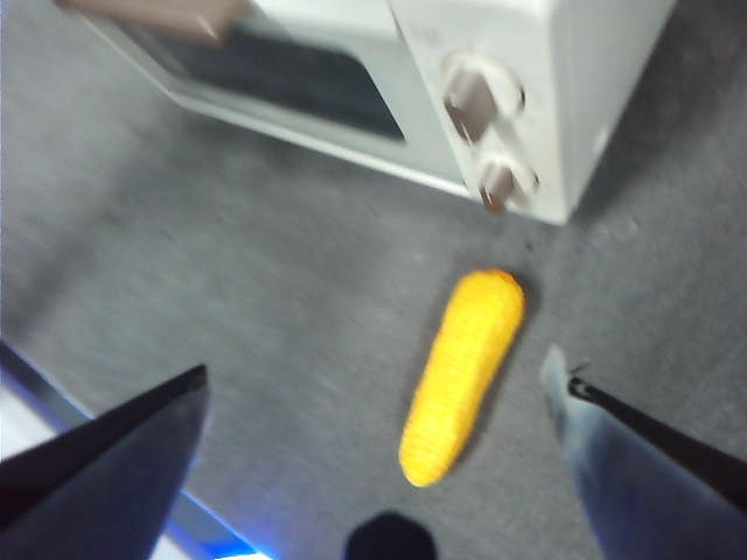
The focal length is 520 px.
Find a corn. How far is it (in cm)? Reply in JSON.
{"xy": [483, 314], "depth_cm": 30.6}
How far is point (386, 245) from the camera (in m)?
0.384
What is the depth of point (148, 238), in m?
0.463
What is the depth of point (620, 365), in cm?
30.7
